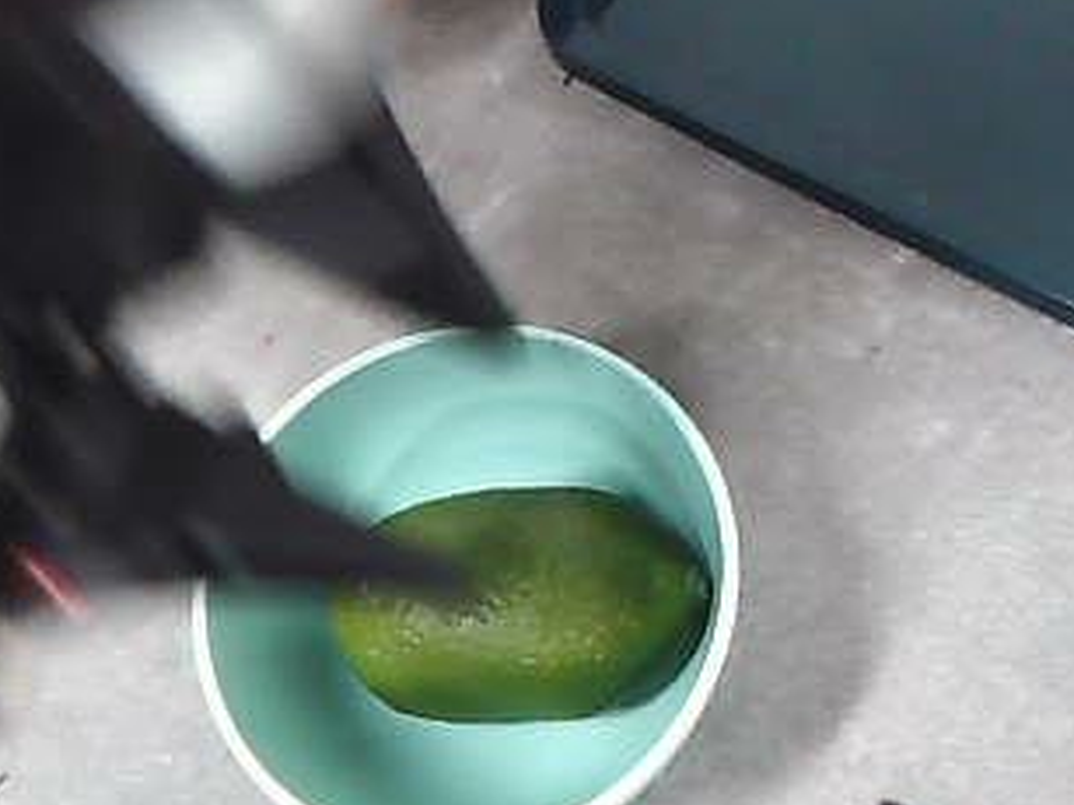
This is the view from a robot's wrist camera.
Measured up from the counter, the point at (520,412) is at 3cm.
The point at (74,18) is 23cm above the counter.
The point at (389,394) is 4cm above the counter.
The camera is 36cm above the counter.
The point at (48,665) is 0cm above the counter.
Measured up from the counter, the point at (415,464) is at 2cm.
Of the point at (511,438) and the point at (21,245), the point at (21,245) is higher.
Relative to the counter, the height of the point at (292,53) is 22cm.
